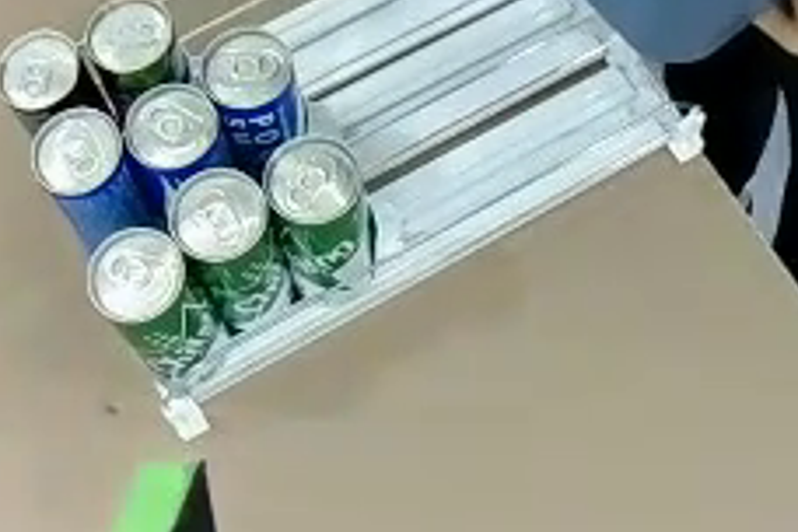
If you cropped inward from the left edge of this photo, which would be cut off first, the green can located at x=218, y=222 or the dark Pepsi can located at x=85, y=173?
the dark Pepsi can

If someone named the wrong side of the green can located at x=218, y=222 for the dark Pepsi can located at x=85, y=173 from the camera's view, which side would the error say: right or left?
right

